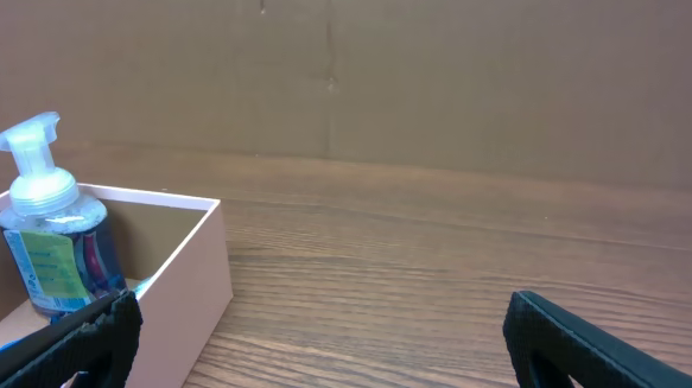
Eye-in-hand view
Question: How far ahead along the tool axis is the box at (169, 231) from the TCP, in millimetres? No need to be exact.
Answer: 213

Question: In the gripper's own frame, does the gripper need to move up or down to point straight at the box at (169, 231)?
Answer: down

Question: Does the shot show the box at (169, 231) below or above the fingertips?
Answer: above

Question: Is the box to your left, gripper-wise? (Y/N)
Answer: Y

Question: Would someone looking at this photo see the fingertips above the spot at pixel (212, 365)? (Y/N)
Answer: Y

